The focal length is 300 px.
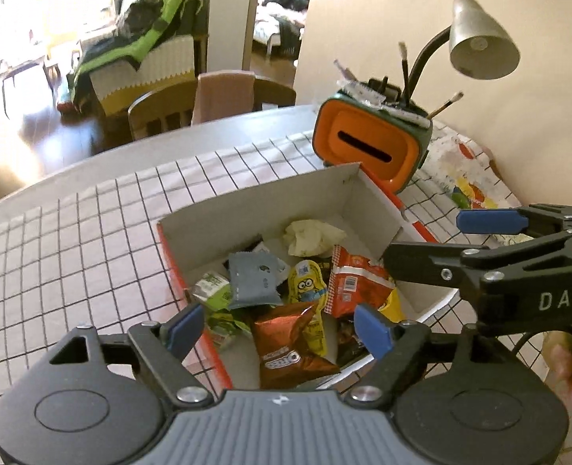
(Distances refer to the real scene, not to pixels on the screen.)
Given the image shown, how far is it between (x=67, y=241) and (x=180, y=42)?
5.508 ft

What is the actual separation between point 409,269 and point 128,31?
202.1cm

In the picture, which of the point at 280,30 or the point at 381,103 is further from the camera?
the point at 280,30

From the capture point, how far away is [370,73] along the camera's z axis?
2.851ft

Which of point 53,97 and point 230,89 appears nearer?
point 230,89

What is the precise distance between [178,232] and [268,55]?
340.0 cm

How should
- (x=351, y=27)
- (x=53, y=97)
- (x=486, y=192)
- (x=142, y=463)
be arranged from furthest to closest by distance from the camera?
(x=53, y=97), (x=351, y=27), (x=486, y=192), (x=142, y=463)

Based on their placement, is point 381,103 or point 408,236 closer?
point 408,236

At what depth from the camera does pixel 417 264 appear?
125 millimetres

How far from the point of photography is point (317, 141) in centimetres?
51.0

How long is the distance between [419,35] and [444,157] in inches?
16.17

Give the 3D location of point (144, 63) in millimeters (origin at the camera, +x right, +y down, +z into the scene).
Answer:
(-838, -1008, 1410)

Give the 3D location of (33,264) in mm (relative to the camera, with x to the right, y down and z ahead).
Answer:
(-381, 48, 324)

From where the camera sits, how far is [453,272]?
0.10m

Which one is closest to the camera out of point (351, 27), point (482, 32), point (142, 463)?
point (142, 463)

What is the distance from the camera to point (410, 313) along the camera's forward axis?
0.37 m

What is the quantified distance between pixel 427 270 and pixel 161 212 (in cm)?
39.9

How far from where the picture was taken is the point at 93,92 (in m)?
1.41

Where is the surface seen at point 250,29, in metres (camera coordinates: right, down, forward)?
(-0.253, -1.510, 1.824)

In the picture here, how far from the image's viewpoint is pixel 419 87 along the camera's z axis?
29.54 inches

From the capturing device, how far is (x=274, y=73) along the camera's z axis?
277.5cm

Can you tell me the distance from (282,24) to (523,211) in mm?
3493

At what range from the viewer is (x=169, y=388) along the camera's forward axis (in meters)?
0.06
